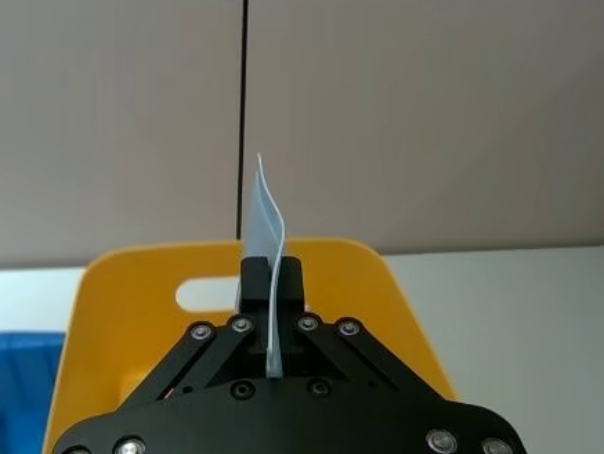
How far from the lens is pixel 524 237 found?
595mm

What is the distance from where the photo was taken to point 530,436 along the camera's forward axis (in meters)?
0.418

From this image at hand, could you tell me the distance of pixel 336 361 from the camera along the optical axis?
14.4 centimetres

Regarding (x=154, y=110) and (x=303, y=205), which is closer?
(x=154, y=110)

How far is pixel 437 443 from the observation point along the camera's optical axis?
111mm

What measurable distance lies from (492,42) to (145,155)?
30.5cm

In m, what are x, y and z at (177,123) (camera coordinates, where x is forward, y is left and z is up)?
(0.445, 0.104, 0.086)

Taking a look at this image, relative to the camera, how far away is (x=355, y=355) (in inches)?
5.80

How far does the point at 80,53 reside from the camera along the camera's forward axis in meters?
0.392

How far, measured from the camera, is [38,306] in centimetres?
45.9

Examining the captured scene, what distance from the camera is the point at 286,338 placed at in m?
0.154

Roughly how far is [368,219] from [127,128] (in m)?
0.249

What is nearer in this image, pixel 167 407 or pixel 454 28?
pixel 167 407

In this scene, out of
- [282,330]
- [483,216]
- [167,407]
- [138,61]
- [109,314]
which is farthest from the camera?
[483,216]

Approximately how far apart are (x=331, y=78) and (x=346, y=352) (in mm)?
339

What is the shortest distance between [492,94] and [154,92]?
0.291 metres

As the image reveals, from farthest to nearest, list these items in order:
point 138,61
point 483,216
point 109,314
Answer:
point 483,216 → point 138,61 → point 109,314

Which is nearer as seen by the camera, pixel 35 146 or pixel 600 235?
pixel 35 146

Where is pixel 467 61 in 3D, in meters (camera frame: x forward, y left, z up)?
(0.463, -0.138, 0.139)

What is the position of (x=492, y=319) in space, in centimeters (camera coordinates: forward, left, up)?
(51.4, -17.1, -8.3)

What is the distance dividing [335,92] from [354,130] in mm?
43

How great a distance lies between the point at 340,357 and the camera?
14.6 cm

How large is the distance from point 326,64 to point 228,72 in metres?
0.080
